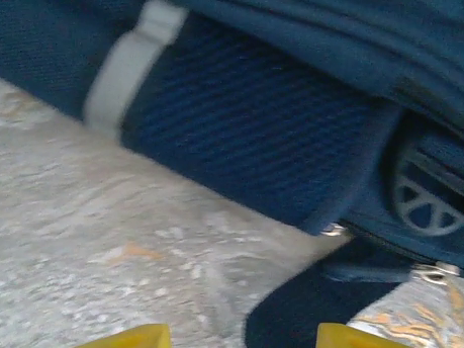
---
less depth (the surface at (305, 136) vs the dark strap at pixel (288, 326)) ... The surface at (305, 136).
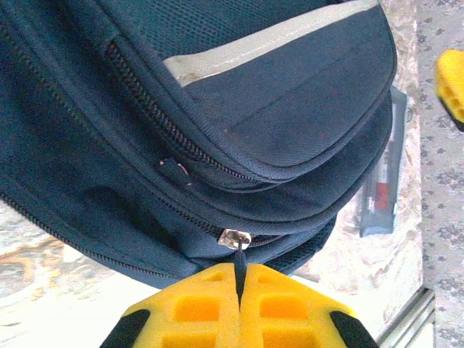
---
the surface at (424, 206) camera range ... 610 mm.
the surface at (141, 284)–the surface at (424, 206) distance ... 631 mm.
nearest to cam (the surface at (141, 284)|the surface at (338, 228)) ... The surface at (141, 284).
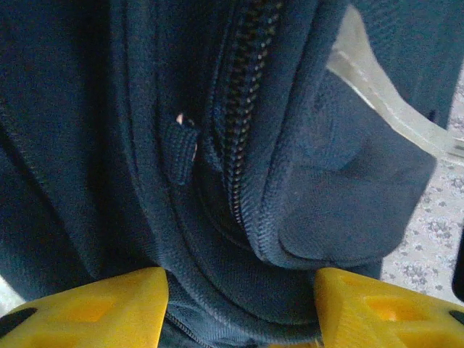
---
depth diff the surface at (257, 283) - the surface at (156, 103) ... 22 mm.
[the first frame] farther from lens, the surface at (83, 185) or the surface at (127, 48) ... The surface at (83, 185).
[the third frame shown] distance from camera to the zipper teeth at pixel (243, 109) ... 71 mm.
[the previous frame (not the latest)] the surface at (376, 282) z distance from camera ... 461 mm.
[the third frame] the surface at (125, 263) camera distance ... 92 mm.
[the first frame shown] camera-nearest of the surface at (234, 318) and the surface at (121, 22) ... The surface at (121, 22).
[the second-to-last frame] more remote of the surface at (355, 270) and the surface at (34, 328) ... The surface at (355, 270).
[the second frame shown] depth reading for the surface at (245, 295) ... 69 mm.
